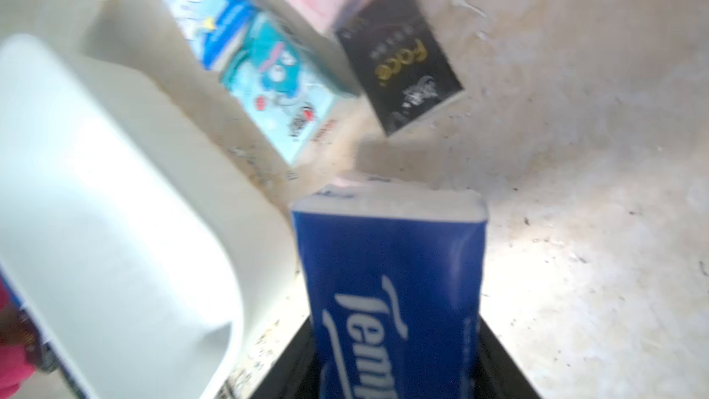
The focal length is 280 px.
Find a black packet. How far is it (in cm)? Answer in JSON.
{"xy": [399, 64], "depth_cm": 14.0}
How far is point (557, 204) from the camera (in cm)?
14.6
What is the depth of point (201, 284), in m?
0.237
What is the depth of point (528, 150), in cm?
14.8
